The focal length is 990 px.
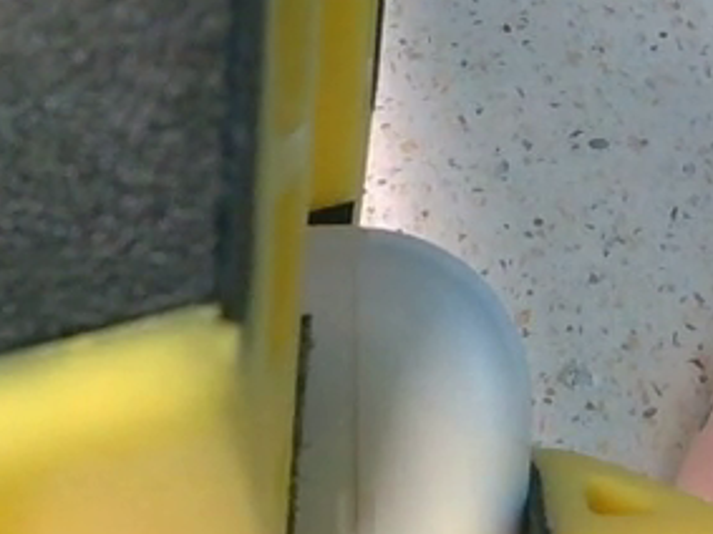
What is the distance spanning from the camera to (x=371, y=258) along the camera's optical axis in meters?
0.080

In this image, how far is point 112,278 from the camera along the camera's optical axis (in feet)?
0.127

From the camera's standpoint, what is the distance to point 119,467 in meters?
0.043

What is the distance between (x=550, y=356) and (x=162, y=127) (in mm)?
229

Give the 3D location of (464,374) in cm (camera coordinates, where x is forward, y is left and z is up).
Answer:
(7.7, -0.8, -0.8)

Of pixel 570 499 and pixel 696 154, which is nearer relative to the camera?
pixel 570 499

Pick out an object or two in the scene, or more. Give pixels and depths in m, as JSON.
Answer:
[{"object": "case", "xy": [419, 487], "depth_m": 0.076}]

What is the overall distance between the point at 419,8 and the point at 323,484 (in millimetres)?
223

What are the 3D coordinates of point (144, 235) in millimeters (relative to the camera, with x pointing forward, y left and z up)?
(38, 8, 1)

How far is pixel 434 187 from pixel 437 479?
0.192 meters

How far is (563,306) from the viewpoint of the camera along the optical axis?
261 mm

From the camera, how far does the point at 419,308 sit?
78mm

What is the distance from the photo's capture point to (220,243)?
0.125ft

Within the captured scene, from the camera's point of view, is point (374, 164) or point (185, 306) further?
point (374, 164)

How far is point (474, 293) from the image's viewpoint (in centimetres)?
8.1

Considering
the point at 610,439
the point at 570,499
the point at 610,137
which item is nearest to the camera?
the point at 570,499

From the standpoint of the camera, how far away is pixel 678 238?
270mm
